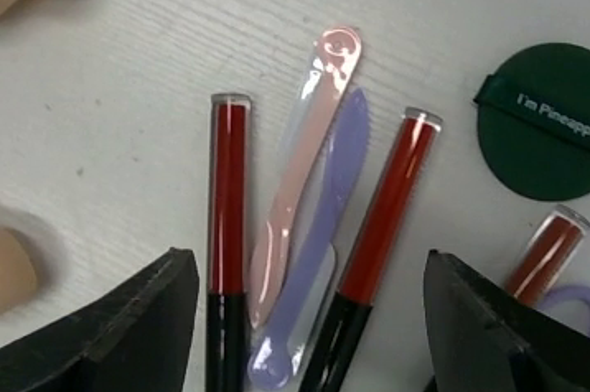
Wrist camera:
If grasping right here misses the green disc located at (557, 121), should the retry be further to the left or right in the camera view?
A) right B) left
A
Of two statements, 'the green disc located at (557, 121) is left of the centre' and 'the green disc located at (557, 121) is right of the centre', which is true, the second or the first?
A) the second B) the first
A
